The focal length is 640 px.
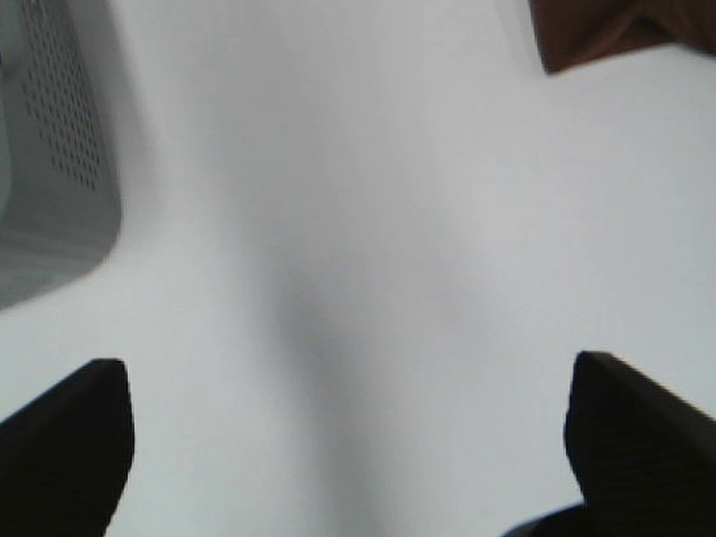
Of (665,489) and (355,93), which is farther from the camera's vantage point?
(355,93)

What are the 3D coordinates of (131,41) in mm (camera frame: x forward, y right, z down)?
(441, -158, -158)

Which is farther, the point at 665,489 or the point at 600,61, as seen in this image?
the point at 600,61

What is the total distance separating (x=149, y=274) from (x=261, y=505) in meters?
0.165

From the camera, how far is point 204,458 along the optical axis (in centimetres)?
41.9

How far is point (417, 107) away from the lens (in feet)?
1.478

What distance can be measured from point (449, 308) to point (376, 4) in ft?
0.731

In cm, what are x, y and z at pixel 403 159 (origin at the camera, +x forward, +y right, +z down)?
(44.6, 3.2, -7.6)

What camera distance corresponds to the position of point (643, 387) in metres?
0.104

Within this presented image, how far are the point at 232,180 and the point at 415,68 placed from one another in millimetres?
152

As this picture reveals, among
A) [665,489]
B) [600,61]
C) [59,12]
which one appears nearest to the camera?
[665,489]

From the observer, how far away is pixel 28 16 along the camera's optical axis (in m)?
0.325

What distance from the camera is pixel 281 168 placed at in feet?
1.442

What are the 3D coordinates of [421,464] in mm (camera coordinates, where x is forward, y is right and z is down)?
(429, 41, 127)

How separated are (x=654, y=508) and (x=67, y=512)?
0.085m

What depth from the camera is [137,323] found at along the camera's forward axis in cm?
42.4

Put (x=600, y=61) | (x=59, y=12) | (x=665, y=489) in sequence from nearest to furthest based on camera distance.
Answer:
(x=665, y=489) → (x=59, y=12) → (x=600, y=61)

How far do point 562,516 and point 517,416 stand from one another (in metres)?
0.069

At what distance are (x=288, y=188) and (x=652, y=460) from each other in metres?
0.364

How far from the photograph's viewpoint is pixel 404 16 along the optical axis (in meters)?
0.456

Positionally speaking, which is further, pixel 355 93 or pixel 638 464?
pixel 355 93

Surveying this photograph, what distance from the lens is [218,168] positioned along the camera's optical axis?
1.432 feet

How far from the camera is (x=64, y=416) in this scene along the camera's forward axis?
95 mm
